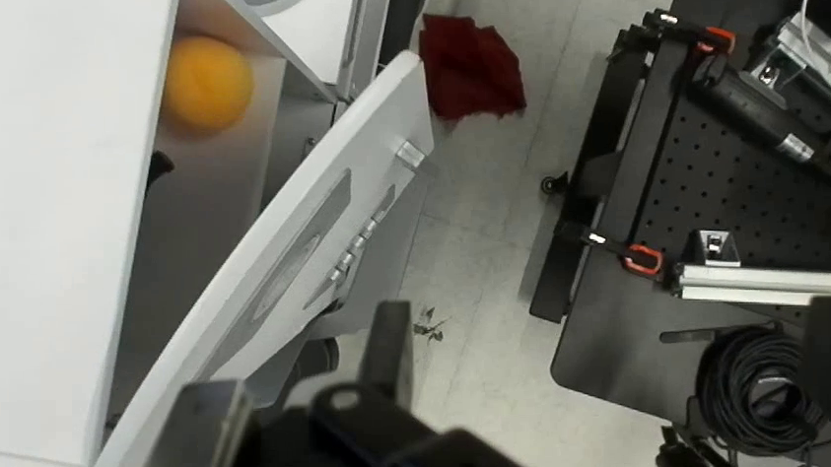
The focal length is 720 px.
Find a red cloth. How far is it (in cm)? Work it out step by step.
Location: (466, 54)
Opposite edges: (462, 17), (479, 112)
Size in pixels = √((479 - 462)² + (112 - 17)²) = 97 px
Actual size ≈ 20.7 cm
Depth = focal length · actual size / size in pixels = 720 · 20.7 / 97 = 153.6 cm
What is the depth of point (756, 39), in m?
0.854
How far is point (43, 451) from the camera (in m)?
0.332
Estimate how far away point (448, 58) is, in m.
1.593
